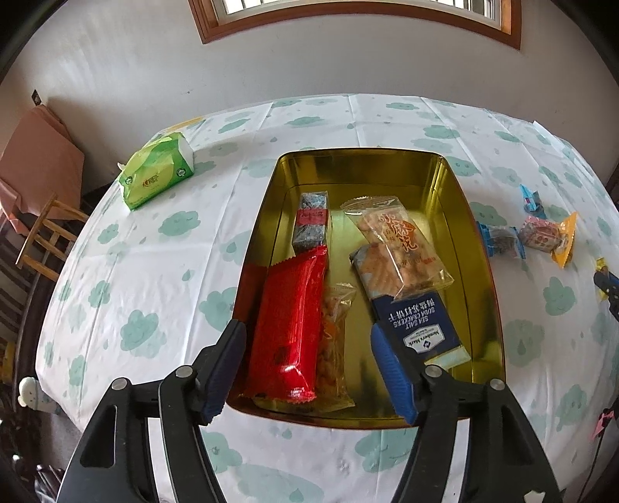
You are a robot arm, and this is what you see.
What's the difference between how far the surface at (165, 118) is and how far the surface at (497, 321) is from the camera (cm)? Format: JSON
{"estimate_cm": 94.8}
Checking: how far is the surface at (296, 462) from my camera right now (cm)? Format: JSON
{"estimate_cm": 12.9}
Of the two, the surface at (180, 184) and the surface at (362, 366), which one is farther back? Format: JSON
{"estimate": "surface at (180, 184)"}
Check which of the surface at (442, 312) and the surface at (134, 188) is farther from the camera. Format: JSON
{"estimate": "surface at (134, 188)"}
